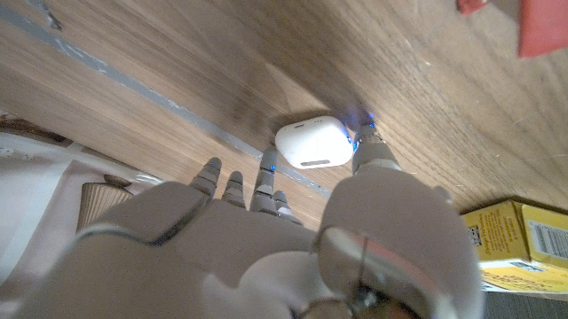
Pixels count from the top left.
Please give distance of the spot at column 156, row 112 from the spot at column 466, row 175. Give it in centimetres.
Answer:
~29.1 centimetres
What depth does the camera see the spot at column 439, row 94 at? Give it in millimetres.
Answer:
~112 millimetres
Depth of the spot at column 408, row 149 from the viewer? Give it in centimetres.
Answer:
~15.5 centimetres
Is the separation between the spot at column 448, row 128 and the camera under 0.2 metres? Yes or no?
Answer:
yes
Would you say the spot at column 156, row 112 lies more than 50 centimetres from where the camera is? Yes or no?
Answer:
no
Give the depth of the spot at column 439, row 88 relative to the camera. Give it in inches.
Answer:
~4.3 inches
